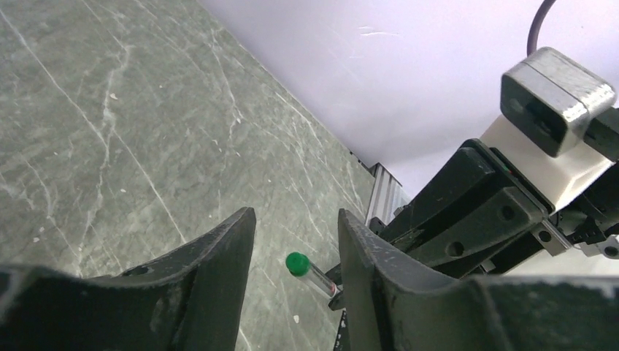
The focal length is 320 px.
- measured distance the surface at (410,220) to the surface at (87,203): 32.8 centimeters.
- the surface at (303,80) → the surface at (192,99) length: 31.5 centimeters.
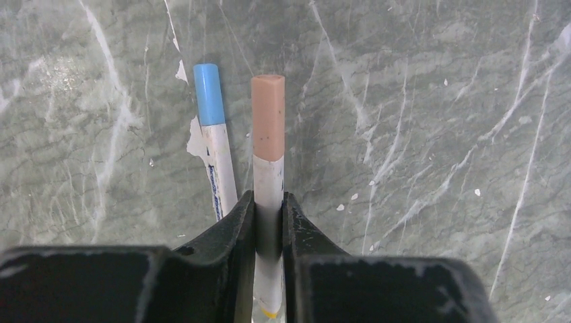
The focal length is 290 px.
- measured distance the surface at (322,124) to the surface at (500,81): 11.6 centimeters.
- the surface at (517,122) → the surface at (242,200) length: 18.2 centimeters.
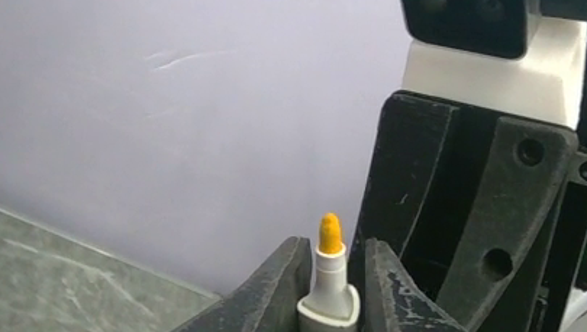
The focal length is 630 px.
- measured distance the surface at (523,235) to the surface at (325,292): 7.1 centimeters.
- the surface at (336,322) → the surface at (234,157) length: 58.8 centimeters.
